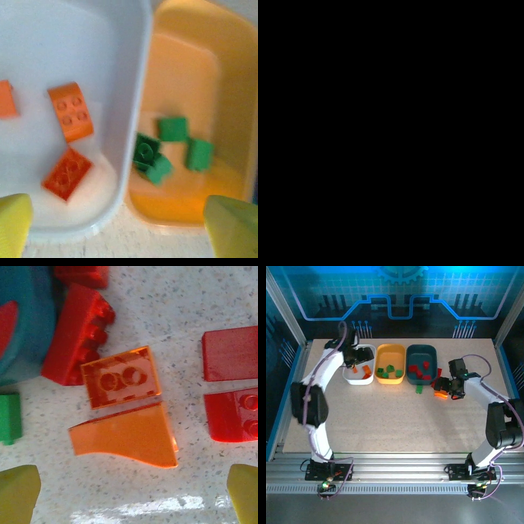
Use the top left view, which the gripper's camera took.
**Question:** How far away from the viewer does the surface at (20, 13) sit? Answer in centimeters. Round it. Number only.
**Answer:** 21

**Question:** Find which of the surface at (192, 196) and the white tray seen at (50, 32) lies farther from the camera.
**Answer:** surface at (192, 196)

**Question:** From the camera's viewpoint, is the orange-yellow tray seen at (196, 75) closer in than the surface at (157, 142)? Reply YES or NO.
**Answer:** NO.

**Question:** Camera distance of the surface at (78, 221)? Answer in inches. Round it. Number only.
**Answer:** 7

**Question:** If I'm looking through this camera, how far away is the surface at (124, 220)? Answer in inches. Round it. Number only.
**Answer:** 10

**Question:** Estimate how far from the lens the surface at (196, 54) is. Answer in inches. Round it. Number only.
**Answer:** 12

